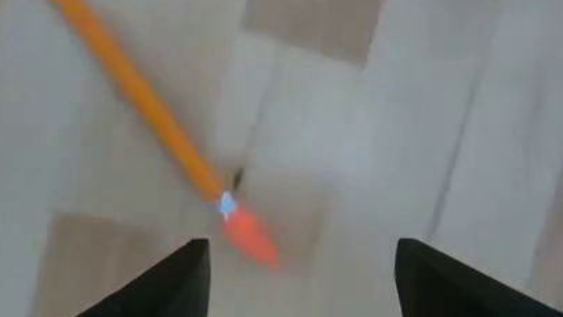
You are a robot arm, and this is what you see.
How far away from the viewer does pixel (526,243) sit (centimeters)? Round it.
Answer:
Approximately 17 centimeters.
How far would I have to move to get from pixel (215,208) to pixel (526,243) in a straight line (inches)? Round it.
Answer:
Approximately 4 inches.
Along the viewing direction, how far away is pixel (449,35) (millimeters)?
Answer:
Approximately 157 millimeters.
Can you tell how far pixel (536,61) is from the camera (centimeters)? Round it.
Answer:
Approximately 16 centimeters.
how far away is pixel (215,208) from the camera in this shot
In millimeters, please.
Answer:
Approximately 145 millimeters.
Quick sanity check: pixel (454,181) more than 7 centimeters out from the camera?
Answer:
Yes.
